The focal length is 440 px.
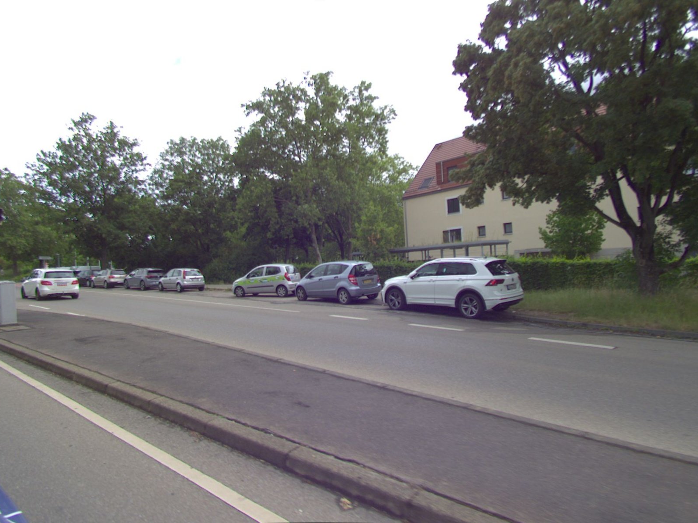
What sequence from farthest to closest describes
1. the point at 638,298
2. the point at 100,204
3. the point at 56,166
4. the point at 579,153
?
the point at 100,204 → the point at 56,166 → the point at 638,298 → the point at 579,153

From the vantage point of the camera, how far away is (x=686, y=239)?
12.2 metres

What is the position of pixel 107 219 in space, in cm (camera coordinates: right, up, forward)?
(-2348, 400, 4093)

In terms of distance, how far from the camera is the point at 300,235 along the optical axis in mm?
44733

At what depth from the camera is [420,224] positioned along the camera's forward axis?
43.3 m

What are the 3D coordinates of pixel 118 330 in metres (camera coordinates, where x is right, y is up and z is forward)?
(-5.42, -1.59, 9.94)

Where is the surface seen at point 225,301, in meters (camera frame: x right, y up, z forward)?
(-5.94, -1.88, 20.52)

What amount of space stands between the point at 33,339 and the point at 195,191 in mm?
34658

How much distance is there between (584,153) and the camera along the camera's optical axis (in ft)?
46.2

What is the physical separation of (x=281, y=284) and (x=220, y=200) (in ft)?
115

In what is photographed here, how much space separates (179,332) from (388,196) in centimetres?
3869

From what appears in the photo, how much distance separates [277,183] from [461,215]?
55.0ft

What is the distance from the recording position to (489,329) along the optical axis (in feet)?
34.5

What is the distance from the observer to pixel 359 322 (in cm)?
1204

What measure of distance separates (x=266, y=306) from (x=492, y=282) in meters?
9.39

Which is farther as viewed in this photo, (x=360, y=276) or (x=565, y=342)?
(x=360, y=276)

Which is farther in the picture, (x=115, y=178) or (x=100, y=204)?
(x=100, y=204)

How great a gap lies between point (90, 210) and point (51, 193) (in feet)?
16.4

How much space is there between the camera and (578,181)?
12.8 m

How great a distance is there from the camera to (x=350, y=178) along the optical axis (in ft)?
131

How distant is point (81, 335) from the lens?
9.11 meters

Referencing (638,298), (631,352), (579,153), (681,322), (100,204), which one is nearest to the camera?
(631,352)

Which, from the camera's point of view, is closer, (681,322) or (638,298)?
(681,322)
